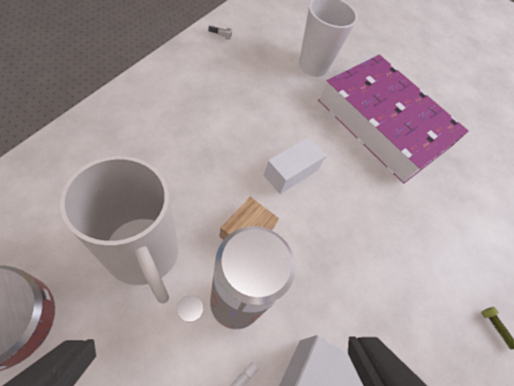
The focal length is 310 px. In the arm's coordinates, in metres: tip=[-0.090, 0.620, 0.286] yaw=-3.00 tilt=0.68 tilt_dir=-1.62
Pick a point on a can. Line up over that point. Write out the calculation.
Can: at (249, 275)
Spot straight below the gripper: (208, 362)
Gap right in the image ≈ 0.021 m
Gap up in the image ≈ 0.046 m
Image right, in the arm's axes = (cos(yaw), sin(yaw)) = (cos(-3.00), sin(-3.00)) = (-0.990, -0.141)
Image up, in the arm's axes = (-sin(yaw), cos(yaw)) = (0.141, -0.990)
Move = gap right × image right + gap up × image up = 0.021 × (-0.990, -0.141) + 0.046 × (0.141, -0.990) = (-0.014, -0.049) m
Goal = tip + move = (-0.090, 0.620) + (-0.014, -0.049) = (-0.104, 0.571) m
Length of the move = √((-0.014)² + (-0.049)²) = 0.051 m
Lined up to begin with (within 0.02 m)? 0.051 ≥ 0.02, so no
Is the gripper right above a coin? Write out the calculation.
Coin: at (189, 308)
Spot straight below the gripper: (208, 362)
Gap right in the image ≈ -0.020 m
Gap up in the image ≈ 0.048 m
Image right, in the arm's axes = (cos(yaw), sin(yaw)) = (cos(-3.00), sin(-3.00)) = (-0.990, -0.141)
Image up, in the arm's axes = (-sin(yaw), cos(yaw)) = (0.141, -0.990)
Move = gap right × image right + gap up × image up = -0.020 × (-0.990, -0.141) + 0.048 × (0.141, -0.990) = (0.027, -0.045) m
Goal = tip + move = (-0.090, 0.620) + (0.027, -0.045) = (-0.063, 0.575) m
Length of the move = √(0.027² + (-0.045)²) = 0.052 m
Lined up (within 0.02 m)? 0.052 ≥ 0.02, so no
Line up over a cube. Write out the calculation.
Cube: at (324, 385)
Spot straight below the gripper: (208, 362)
Gap right in the image ≈ 0.091 m
Gap up in the image ≈ -0.019 m
Image right, in the arm's axes = (cos(yaw), sin(yaw)) = (cos(-3.00), sin(-3.00)) = (-0.990, -0.141)
Image up, in the arm's axes = (-sin(yaw), cos(yaw)) = (0.141, -0.990)
Move = gap right × image right + gap up × image up = 0.091 × (-0.990, -0.141) + (-0.019) × (0.141, -0.990) = (-0.093, 0.006) m
Goal = tip + move = (-0.090, 0.620) + (-0.093, 0.006) = (-0.183, 0.626) m
Length of the move = √((-0.093)² + 0.006²) = 0.093 m
Lined up to begin with (within 0.02 m)? 0.093 ≥ 0.02, so no
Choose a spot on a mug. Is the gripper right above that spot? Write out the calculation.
Mug: at (124, 213)
Spot straight below the gripper: (208, 362)
Gap right in the image ≈ -0.093 m
Gap up in the image ≈ 0.137 m
Image right, in the arm's axes = (cos(yaw), sin(yaw)) = (cos(-3.00), sin(-3.00)) = (-0.990, -0.141)
Image up, in the arm's axes = (-sin(yaw), cos(yaw)) = (0.141, -0.990)
Move = gap right × image right + gap up × image up = -0.093 × (-0.990, -0.141) + 0.137 × (0.141, -0.990) = (0.111, -0.123) m
Goal = tip + move = (-0.090, 0.620) + (0.111, -0.123) = (0.021, 0.497) m
Length of the move = √(0.111² + (-0.123)²) = 0.166 m
Lined up (within 0.02 m)? 0.166 ≥ 0.02, so no
